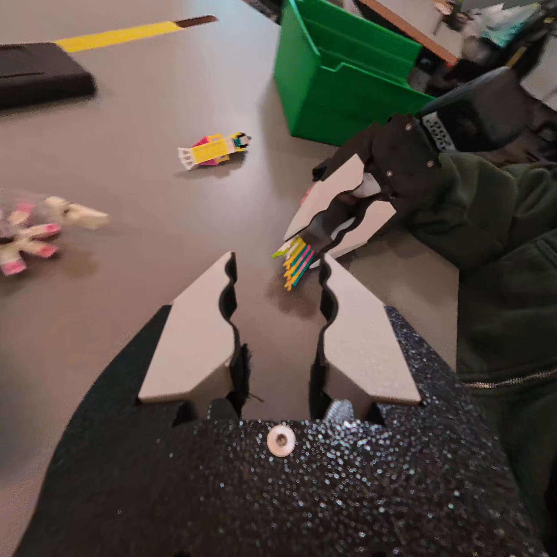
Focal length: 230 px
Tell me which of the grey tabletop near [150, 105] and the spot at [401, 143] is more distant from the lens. grey tabletop near [150, 105]
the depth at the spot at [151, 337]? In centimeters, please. 7.8
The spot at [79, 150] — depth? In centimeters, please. 23.0
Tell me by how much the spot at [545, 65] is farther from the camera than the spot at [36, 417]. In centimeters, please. 359.2
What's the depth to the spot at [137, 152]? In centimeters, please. 25.2
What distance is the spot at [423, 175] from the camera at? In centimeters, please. 22.5
